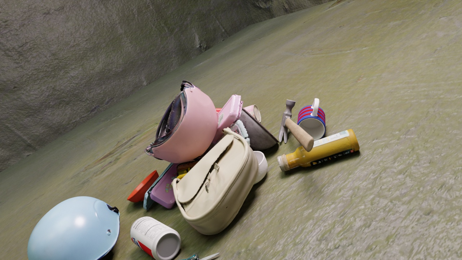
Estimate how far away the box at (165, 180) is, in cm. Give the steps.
Endpoints: (144, 208), (199, 157)
Real size ≈ 22.6 cm
Size in the image = √((199 − 144)² + (208 − 157)²) = 75 px
Focal length ≈ 330 px
Distance = focal length × real size / size in the image = 330 × 22.6 / 75 = 99.4 cm
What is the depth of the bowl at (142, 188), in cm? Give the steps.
Endpoints: (157, 172), (131, 201)
Real size ≈ 12.0 cm
Size in the image = √((157 − 131)² + (201 − 172)²) = 39 px
Distance = focal length × real size / size in the image = 330 × 12.0 / 39 = 101.5 cm
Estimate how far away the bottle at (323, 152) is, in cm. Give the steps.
Endpoints: (279, 165), (357, 139)
Real size ≈ 19.5 cm
Size in the image = √((357 − 279)² + (165 − 139)²) = 82 px
Distance = focal length × real size / size in the image = 330 × 19.5 / 82 = 78.5 cm
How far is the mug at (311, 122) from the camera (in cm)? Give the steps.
Endpoints: (314, 98), (314, 140)
Real size ≈ 11.4 cm
Size in the image = 140 − 98 = 42 px
Distance = focal length × real size / size in the image = 330 × 11.4 / 42 = 89.6 cm
